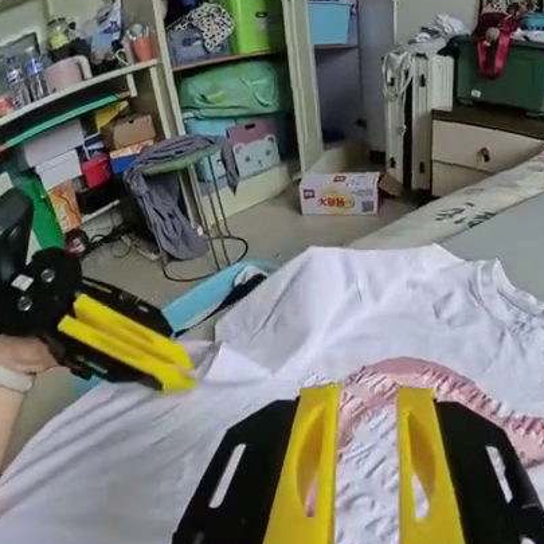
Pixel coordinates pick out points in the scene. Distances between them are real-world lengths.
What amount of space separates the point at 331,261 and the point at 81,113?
7.332ft

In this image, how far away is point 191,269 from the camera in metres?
2.156

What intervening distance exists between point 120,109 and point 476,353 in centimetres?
272.5

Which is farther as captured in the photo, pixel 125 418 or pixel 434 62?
pixel 434 62

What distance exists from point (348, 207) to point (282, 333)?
78.35 inches

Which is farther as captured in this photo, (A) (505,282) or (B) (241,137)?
(B) (241,137)

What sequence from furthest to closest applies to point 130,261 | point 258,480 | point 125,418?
point 130,261
point 125,418
point 258,480

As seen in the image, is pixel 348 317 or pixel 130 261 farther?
pixel 130 261

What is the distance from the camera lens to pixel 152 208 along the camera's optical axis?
82.85 inches

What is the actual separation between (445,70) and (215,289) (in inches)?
74.09

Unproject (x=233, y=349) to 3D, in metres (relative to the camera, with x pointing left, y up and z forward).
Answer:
(0.049, -0.093, 0.465)

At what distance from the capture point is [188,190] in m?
2.380

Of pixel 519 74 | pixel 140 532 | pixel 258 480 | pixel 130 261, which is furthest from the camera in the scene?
pixel 130 261

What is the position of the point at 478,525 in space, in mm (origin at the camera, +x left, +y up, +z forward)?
(-39, -48, 54)

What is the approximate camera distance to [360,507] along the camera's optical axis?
0.257 meters

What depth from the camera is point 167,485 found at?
12.53 inches

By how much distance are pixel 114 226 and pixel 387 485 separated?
2.970 metres

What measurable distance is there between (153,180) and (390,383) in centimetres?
195.8

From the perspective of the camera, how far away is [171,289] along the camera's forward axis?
2.021 meters

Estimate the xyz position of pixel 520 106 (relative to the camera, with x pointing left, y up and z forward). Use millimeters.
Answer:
(-1279, 1029, 1788)

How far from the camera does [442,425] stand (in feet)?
0.279

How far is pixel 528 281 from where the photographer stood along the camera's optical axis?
1.635 ft

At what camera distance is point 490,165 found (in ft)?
5.772
